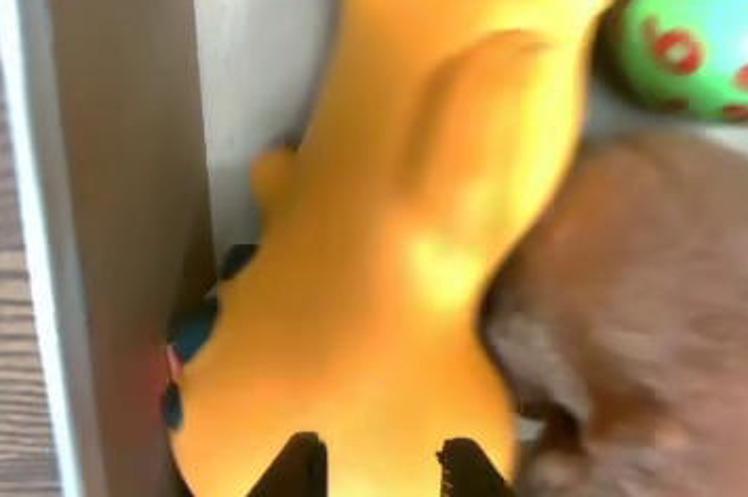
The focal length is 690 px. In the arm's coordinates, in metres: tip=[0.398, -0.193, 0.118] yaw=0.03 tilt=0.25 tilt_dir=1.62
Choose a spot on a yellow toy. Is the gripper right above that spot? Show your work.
Yellow toy: at (340, 356)
Spot straight below the gripper: (384, 349)
Gap right in the image ≈ -0.009 m
Gap up in the image ≈ -0.003 m
Image right, in the arm's axes = (cos(yaw), sin(yaw)) = (cos(0.03), sin(0.03)) = (1.000, 0.030)
Image up, in the arm's axes = (-sin(yaw), cos(yaw)) = (-0.030, 1.000)
Move = gap right · image right + gap up · image up = -0.009 · (1.000, 0.030) + (-0.003) · (-0.030, 1.000) = (-0.009, -0.003) m
New position = tip + move = (0.398, -0.193) + (-0.009, -0.003) = (0.389, -0.196) m
Distance to move = √((-0.009)² + (-0.003)²) = 0.009 m
Lined up (within 0.02 m)? 0.009 < 0.02, so yes
